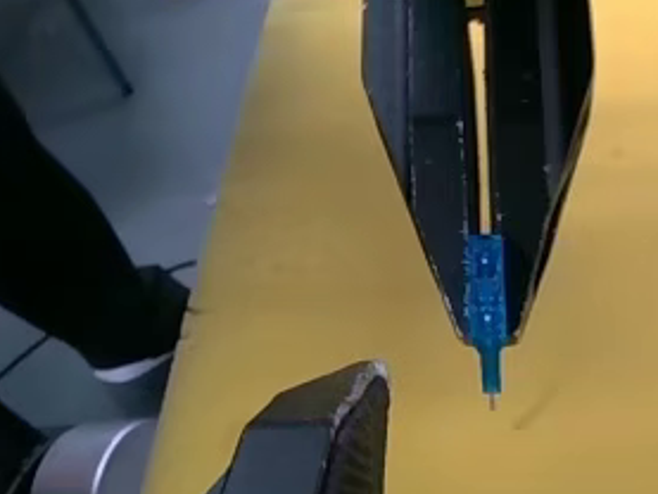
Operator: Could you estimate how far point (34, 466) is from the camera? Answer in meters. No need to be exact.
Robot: Approximately 0.46 m.
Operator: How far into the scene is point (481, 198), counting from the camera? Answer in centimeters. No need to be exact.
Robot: Somewhere near 13 cm.
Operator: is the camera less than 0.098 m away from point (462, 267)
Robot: Nope
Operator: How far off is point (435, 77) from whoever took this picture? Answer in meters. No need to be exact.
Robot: Its depth is about 0.14 m.
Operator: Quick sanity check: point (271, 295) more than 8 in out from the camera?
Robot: Yep
